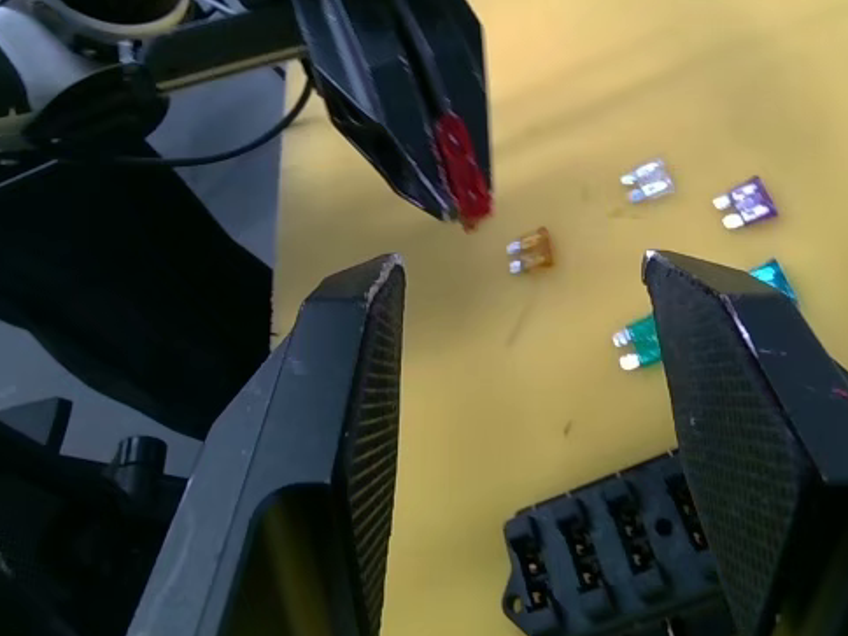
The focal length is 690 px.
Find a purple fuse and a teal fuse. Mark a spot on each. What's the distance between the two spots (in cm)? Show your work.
Purple fuse: at (750, 202), depth ~ 25.2 cm
Teal fuse: at (636, 339), depth ~ 24.3 cm
Gap in the image plane ~ 6.6 cm
Depth gap = 25.2 - 24.3 = 0.9 cm
Distance = sqrt(gap in the image plane**2 + depth gap**2) = sqrt(6.6**2 + 0.9**2) = 6.7 cm
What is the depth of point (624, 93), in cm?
32.1
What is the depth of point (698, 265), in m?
0.09
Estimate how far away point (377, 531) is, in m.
0.07
